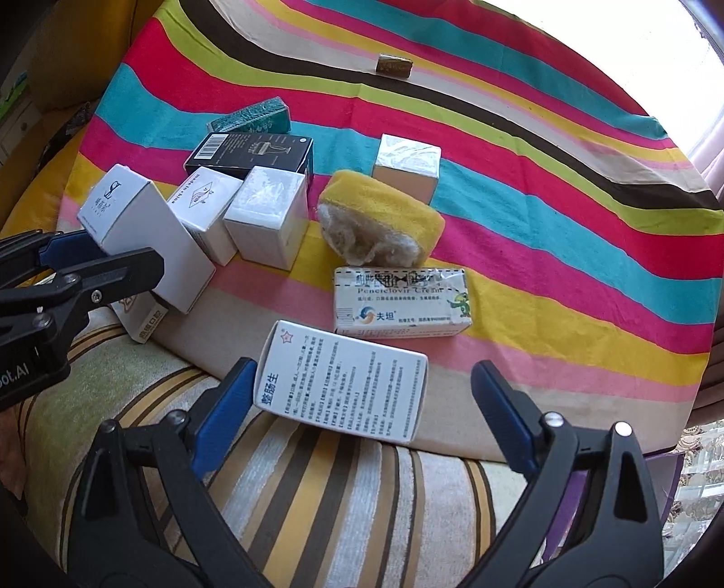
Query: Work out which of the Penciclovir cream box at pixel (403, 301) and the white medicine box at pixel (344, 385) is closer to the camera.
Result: white medicine box
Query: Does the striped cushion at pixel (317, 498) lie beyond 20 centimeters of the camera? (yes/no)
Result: No.
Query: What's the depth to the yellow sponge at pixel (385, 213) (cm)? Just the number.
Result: 13.0
